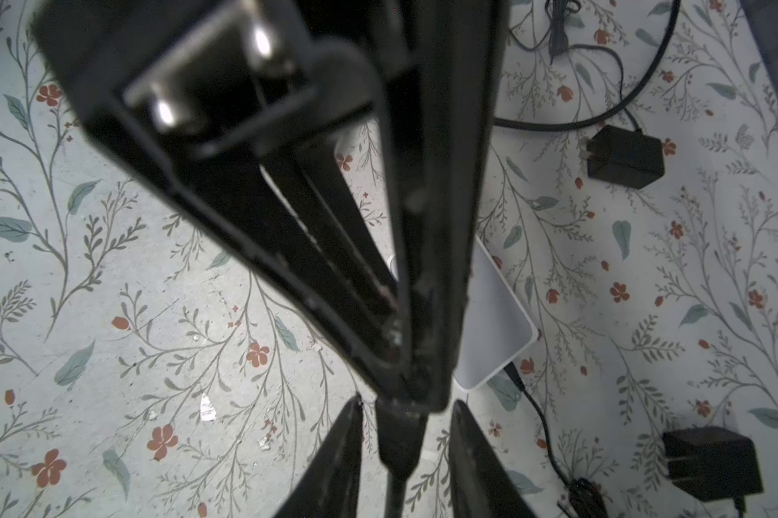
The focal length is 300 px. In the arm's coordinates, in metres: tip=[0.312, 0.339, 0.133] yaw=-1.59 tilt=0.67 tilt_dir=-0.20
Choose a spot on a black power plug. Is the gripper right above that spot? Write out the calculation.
Black power plug: pixel (622, 154)
Going straight down, the gripper lands at: (403, 416)
Error right in the picture: about 0.189 m
Error up in the picture: about 0.143 m
Picture right, in the arm's axes = (cos(yaw), sin(yaw)) = (cos(-1.59), sin(-1.59)) = (-0.019, -1.000)
Picture up, in the arm's axes = (-sin(yaw), cos(yaw)) = (1.000, -0.019)
Move = error right * picture right + error up * picture up = 0.189 * (-0.019, -1.000) + 0.143 * (1.000, -0.019) = (0.139, -0.192) m
New position = tip + move = (0.312, 0.339) + (0.139, -0.192) = (0.451, 0.147) m
Length of the move = sqrt(0.139^2 + (-0.192)^2) = 0.237 m
Lined up (within 0.02 m)? 0.237 >= 0.02, so no
